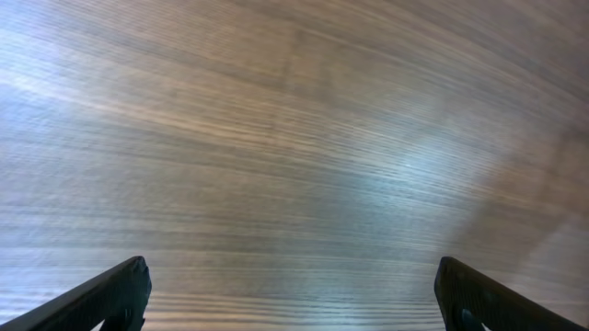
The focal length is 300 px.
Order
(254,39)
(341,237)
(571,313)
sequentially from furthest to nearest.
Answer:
1. (571,313)
2. (341,237)
3. (254,39)

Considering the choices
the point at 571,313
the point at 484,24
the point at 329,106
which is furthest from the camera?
the point at 571,313

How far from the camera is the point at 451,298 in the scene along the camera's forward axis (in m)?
0.09

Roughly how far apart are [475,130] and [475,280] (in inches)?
11.24

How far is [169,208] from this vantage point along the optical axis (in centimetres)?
21.5

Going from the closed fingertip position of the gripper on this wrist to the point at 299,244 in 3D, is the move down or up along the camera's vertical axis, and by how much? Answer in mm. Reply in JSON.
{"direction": "down", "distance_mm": 33}

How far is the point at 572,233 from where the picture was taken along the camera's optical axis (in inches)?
15.86

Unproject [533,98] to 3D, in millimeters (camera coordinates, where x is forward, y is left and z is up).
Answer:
(339, -274, 78)

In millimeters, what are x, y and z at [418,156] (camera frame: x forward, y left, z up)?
(290, -120, 9)

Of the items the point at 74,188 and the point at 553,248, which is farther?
the point at 553,248

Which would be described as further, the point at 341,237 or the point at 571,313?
the point at 571,313

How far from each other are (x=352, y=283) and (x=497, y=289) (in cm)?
22.7

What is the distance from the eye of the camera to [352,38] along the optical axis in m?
0.25

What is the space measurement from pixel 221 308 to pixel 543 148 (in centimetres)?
40.3

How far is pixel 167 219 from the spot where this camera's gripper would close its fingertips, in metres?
0.15

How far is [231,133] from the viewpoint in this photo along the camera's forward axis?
223mm

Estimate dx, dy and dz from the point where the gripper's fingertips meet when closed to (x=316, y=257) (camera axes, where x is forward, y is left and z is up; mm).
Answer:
(169, -20, -47)

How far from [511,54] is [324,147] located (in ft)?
0.79

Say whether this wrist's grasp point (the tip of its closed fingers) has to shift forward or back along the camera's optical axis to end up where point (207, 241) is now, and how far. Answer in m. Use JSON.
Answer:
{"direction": "forward", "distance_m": 0.133}

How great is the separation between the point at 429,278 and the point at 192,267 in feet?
0.80

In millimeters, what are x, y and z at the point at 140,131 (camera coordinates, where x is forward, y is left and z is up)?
(201, 105, 24)

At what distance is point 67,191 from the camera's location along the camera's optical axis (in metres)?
0.19

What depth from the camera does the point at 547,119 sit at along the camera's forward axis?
1.157ft

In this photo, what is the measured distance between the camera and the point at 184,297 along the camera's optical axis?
22.7cm

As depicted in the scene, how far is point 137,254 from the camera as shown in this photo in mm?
211

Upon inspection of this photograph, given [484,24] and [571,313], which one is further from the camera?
[571,313]

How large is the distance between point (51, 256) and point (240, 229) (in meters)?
0.12
